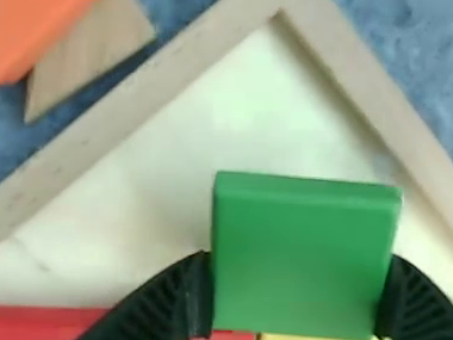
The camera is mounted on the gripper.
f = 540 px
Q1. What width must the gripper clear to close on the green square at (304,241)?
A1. approx. 0.035 m

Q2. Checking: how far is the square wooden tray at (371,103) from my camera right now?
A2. approx. 0.120 m

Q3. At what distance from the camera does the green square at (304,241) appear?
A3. approx. 0.105 m

